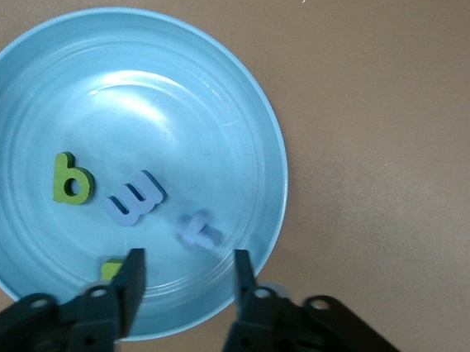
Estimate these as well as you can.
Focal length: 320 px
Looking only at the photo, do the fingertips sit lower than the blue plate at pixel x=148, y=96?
yes
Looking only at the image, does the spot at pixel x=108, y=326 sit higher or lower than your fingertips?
lower
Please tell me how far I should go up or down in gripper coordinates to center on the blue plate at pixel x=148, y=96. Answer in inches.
3.8 in up
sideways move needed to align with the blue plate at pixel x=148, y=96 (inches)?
1.1 in to the left
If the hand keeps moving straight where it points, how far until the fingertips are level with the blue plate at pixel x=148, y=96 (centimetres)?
about 4.7 cm
